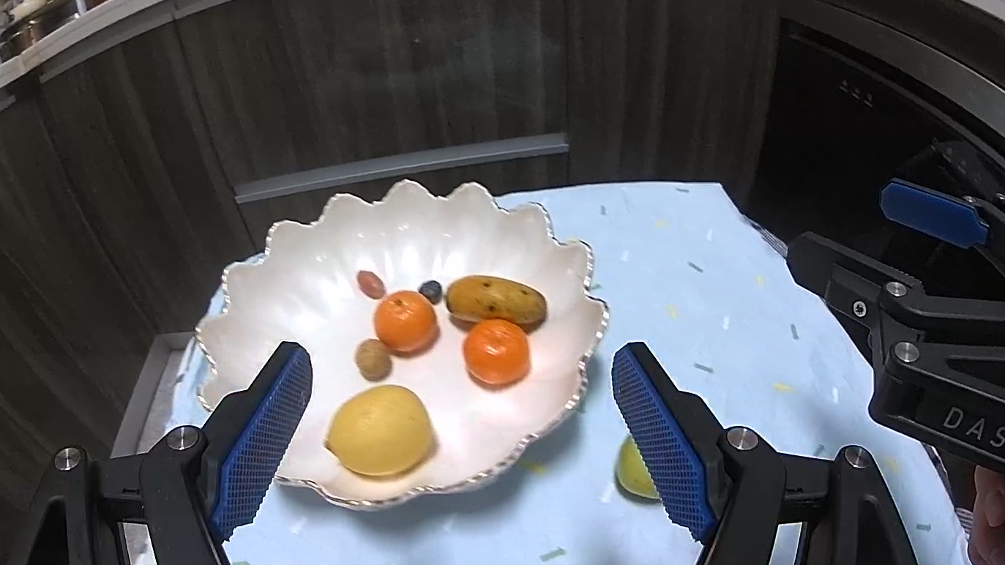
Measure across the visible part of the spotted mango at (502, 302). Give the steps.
Actual size ≈ 7.5 cm
Edges: (445, 293), (546, 310)
Apparent size = √((546 - 445)² + (310 - 293)²) = 102 px
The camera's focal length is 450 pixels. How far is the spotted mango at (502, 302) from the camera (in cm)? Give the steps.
Distance = focal length × actual size / apparent size = 450 × 7.5 / 102 = 33.1 cm
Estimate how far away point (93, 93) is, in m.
0.557
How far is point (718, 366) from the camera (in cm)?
28.5
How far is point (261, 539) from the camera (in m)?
0.213
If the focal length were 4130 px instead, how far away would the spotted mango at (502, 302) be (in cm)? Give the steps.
Distance = focal length × actual size / apparent size = 4130 × 7.5 / 102 = 303.7 cm
